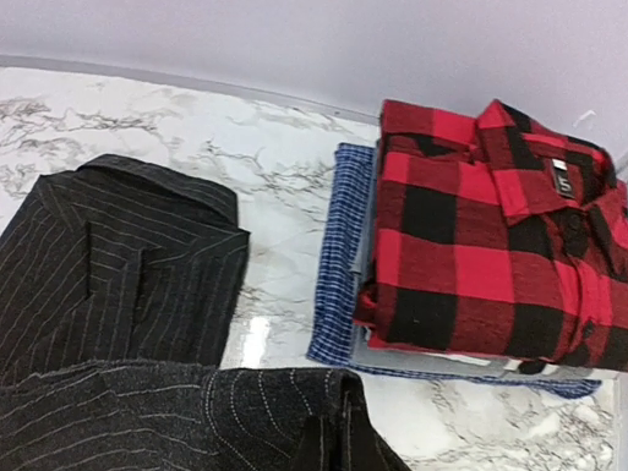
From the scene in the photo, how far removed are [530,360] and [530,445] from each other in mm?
136

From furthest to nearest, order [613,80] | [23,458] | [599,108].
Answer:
[599,108] → [613,80] → [23,458]

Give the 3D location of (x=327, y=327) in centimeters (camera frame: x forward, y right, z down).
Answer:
(32.2, 1.0, 7.1)

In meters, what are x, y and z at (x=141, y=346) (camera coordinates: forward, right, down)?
(0.302, -0.134, 0.087)

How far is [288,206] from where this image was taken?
0.39m

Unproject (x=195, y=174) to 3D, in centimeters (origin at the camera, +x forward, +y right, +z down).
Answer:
(39.5, -11.5, -5.9)

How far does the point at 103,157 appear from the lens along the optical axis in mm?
371

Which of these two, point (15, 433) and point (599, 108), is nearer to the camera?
point (15, 433)

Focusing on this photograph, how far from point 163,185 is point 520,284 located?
29.9cm

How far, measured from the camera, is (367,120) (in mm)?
462

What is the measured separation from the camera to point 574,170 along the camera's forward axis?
0.995ft

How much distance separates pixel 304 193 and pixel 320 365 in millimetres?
163

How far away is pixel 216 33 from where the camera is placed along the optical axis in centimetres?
41.0

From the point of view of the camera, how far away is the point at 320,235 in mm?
385

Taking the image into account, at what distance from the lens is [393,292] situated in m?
0.24

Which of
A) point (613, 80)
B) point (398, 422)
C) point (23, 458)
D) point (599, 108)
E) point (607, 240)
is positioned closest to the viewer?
point (23, 458)

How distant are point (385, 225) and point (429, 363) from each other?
4.67 inches

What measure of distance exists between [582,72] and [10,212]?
604 millimetres

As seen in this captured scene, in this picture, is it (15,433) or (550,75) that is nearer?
(15,433)

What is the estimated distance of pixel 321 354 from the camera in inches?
12.69

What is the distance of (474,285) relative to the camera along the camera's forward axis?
0.809ft

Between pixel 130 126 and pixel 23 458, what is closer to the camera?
pixel 23 458

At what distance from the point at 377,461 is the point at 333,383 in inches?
1.00
